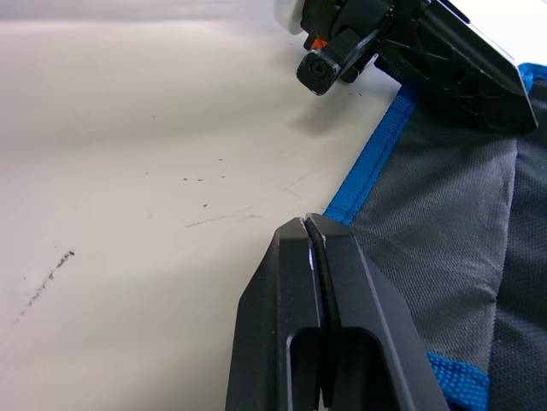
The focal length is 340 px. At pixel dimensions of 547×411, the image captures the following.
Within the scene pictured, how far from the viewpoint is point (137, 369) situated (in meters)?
0.080

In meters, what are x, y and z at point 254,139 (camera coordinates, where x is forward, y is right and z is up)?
(0.130, -0.007, 0.025)

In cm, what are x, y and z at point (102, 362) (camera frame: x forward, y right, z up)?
(8.0, -4.1, -3.8)

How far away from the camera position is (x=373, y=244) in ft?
0.335

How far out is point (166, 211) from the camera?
0.107m

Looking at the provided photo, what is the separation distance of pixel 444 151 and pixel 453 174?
0.045 ft

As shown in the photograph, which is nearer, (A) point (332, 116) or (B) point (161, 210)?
(B) point (161, 210)

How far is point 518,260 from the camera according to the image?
10.0 centimetres

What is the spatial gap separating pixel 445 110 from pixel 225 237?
114 mm

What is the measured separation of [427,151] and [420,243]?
0.162 ft

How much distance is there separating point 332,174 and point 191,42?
10.1 cm

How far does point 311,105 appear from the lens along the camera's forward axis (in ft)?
0.475

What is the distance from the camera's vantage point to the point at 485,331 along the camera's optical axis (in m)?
0.086

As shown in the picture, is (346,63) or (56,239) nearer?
(56,239)

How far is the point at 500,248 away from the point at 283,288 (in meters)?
0.078

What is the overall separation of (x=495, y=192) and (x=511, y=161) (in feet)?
0.078

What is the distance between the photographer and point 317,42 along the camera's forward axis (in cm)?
15.9

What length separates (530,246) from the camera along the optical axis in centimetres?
10.4

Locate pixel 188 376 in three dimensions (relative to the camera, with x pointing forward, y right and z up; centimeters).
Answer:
(7.9, -2.0, -4.1)

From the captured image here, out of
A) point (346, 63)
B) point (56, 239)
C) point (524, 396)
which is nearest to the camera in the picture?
point (524, 396)

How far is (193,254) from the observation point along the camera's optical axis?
0.100 m

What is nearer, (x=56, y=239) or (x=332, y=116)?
(x=56, y=239)

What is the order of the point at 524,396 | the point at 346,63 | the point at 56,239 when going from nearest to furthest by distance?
the point at 524,396 → the point at 56,239 → the point at 346,63
